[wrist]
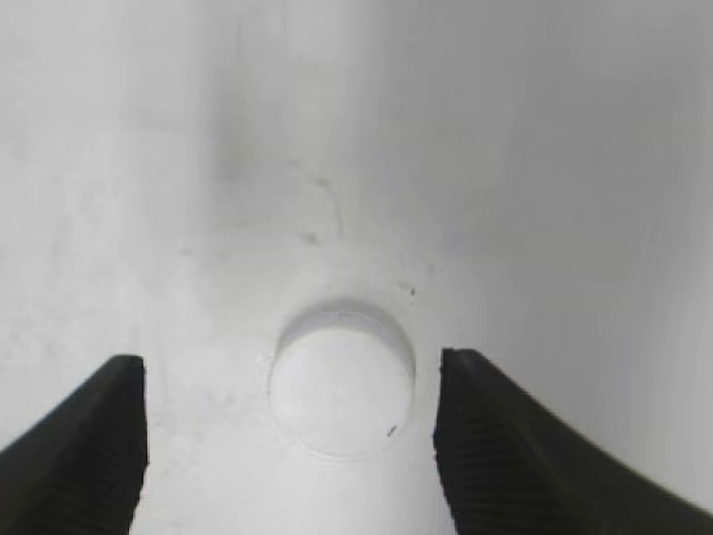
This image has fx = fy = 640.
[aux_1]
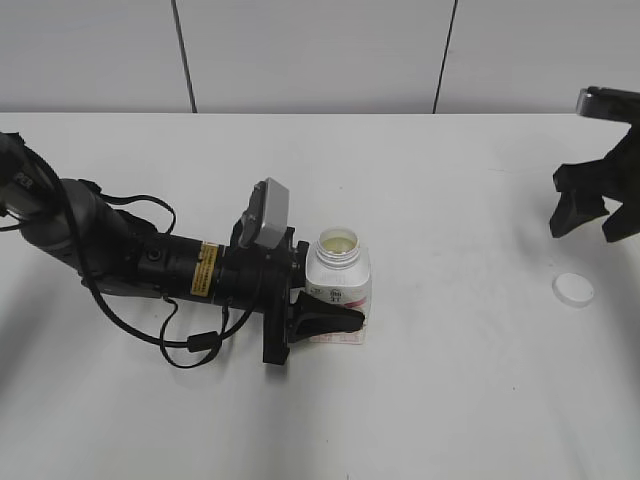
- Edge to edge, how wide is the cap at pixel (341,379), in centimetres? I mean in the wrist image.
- about 4.0 centimeters
